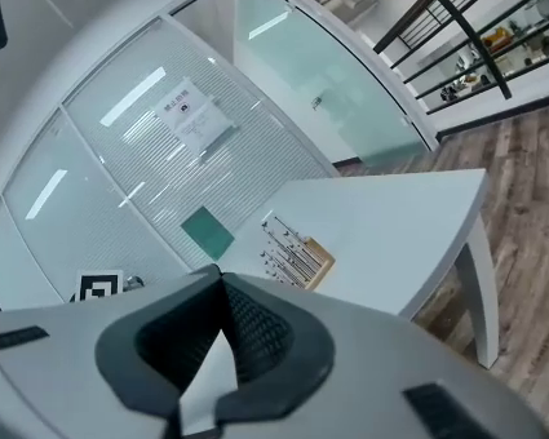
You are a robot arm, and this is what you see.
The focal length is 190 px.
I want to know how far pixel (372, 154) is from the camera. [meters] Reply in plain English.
In camera coordinates, pixel (372, 154) has a depth of 2.119 meters.

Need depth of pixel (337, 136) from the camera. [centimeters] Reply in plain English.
Pixel (337, 136) sits 223.6 centimeters from the camera.

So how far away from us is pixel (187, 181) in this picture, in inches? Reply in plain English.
Measured from the camera, pixel (187, 181) is 43.4 inches away.

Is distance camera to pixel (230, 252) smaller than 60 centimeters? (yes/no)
No

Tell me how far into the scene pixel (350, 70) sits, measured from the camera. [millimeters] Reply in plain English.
Seen from the camera, pixel (350, 70) lies at a depth of 1390 millimeters.

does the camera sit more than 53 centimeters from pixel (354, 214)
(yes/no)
No

